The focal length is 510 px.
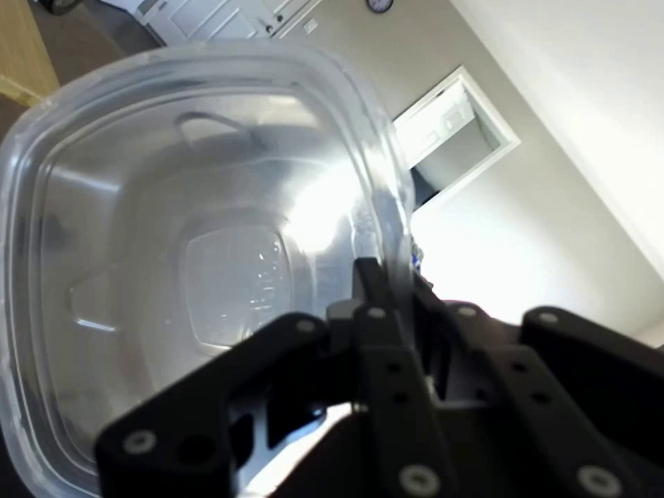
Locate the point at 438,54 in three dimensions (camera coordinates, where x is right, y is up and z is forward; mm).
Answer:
(864, 1597, 4253)

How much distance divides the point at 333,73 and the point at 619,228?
4.70m

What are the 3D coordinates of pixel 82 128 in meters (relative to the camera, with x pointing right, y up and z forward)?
(-0.109, 0.053, 0.216)

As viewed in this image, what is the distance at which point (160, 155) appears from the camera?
0.22m

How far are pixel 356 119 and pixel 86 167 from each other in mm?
126

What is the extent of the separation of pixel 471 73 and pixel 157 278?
442.5 centimetres

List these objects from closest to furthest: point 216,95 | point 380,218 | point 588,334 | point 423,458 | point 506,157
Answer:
1. point 423,458
2. point 588,334
3. point 380,218
4. point 216,95
5. point 506,157

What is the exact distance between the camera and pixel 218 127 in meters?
0.22

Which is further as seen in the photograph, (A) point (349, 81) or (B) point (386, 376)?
(A) point (349, 81)

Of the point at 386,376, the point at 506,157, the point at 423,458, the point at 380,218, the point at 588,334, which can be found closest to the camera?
the point at 423,458

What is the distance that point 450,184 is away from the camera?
4368 mm

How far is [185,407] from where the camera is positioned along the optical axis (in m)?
0.09

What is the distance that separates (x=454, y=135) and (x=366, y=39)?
1.10m

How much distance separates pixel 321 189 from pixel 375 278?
0.07m

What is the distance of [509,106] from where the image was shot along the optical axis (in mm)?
4216

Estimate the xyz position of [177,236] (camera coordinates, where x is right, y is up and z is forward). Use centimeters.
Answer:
(-7.1, 0.6, 22.9)

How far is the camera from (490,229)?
171.13 inches

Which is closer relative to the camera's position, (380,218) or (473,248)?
(380,218)

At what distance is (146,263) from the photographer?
0.23 m

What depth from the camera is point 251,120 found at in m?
0.21

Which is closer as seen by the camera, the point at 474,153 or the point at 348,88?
the point at 348,88

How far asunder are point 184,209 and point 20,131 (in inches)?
2.99

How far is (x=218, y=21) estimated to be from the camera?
14.383 feet
